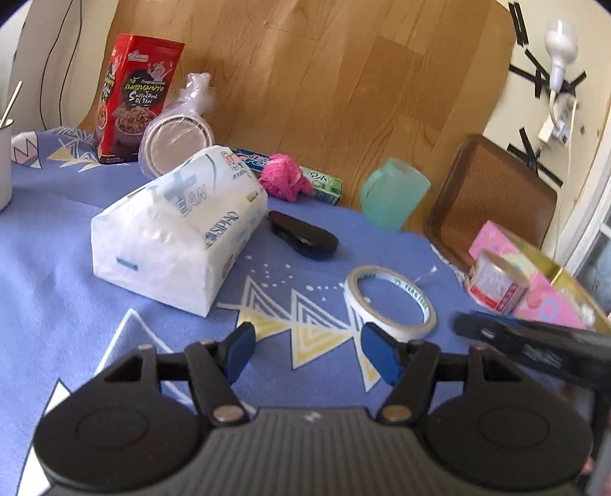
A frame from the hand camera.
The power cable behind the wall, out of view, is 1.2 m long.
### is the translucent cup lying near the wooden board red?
No, that cup is a teal green colour.

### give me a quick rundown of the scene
A table with a patterned blue cloth holds assorted household items, including a white plastic-wrapped pack, a red food pouch, a ring-shaped item and a crumpled pink item. A wooden panel stands behind them, with a brown tray leaning at the right. Dark gripper fingers with blue pads reach in from the bottom.

### So how far is the spot at pixel <335, 86> from the spot at pixel <189, 314> in cm?
Approx. 40.6 cm

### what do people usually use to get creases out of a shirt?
a clothes iron

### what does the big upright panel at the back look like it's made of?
wood, or a wood-look laminate

### Depth to the white soft tissue pack near <180, 229>, please. [cm]
Approx. 13.2 cm

### Depth-wise, which is further back, the blue patterned tablecloth near <69, 305> or the spot at pixel <228, 86>?
The spot at pixel <228, 86>

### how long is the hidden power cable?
The hidden power cable is 1.2 m long.

